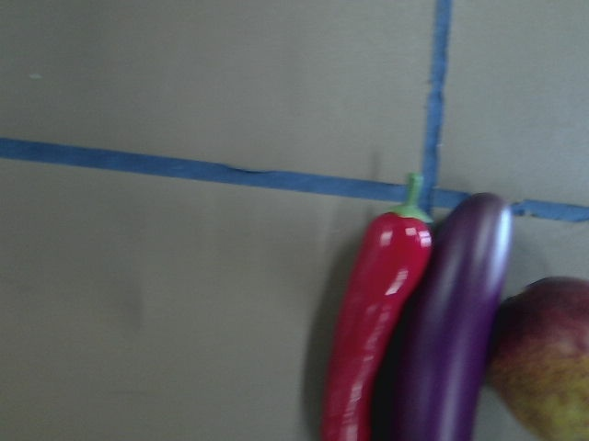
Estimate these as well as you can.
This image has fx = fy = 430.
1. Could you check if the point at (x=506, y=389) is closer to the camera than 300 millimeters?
Yes.
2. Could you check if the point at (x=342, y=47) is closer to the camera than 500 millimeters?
Yes.
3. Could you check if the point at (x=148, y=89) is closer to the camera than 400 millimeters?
Yes.
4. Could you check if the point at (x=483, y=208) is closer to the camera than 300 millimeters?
Yes.
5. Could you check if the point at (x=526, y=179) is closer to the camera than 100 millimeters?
No.
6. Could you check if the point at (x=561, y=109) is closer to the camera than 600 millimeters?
Yes.
